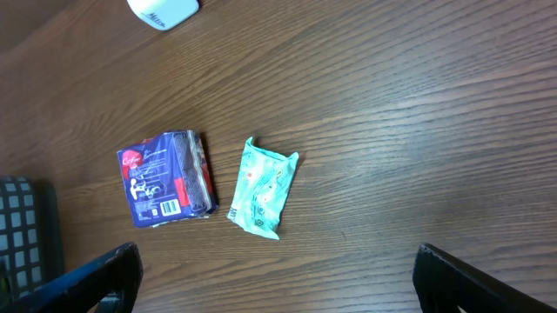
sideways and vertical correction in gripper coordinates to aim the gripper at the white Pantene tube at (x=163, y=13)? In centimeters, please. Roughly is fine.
Left: 17 centimeters, then up: 9 centimeters
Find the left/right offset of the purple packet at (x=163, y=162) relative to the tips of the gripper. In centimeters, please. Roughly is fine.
Left: 15 centimeters
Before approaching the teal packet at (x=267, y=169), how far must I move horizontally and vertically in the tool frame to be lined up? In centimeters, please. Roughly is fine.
Left: 1 centimeter, then down: 9 centimeters
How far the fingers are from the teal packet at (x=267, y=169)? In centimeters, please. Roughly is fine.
25 centimeters
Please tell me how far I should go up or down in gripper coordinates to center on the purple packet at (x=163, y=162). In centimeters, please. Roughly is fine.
Down: 10 centimeters
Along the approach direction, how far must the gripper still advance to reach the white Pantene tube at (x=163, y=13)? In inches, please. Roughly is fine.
16 inches
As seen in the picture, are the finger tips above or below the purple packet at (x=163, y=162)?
Below
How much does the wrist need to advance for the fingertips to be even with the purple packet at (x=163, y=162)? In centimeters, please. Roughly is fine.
27 centimeters
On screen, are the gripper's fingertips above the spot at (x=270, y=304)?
Yes
